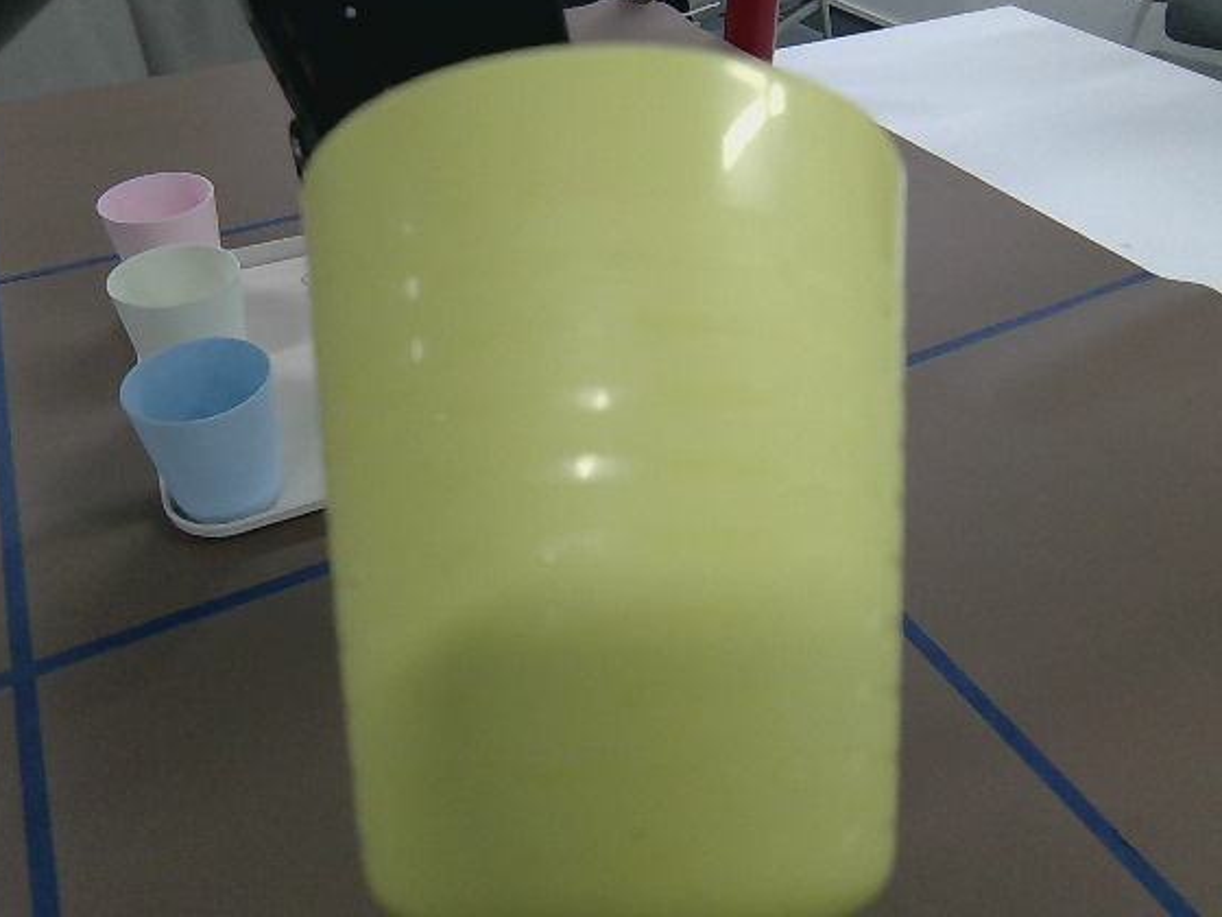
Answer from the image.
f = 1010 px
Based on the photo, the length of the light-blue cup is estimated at 4.0 inches.
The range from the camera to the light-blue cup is 22.5 inches.
